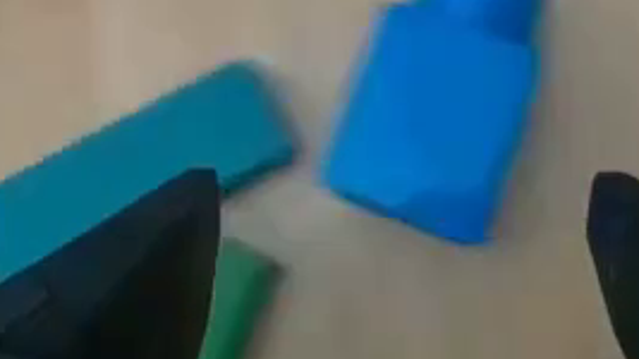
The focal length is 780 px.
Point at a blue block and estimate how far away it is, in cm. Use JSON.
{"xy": [434, 120], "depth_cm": 14.2}
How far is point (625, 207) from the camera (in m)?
0.095
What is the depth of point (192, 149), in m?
0.165
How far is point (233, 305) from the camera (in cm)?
15.6
